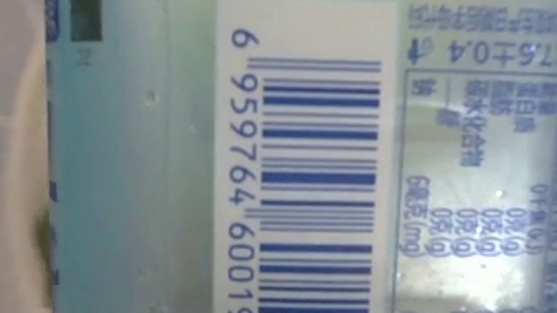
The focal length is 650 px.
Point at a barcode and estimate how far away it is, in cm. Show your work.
Position in the image: (322, 139)
Opposite edges: (244, 192), (388, 197)
Size in the image = √((388 - 244)² + (197 - 192)²) = 144 px
Real size ≈ 1.2 cm
Distance from the camera = focal length · real size / size in the image = 650 · 1.2 / 144 = 5.4 cm
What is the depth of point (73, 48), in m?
0.056
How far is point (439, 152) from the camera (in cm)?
5.3
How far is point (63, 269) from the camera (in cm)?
6.0
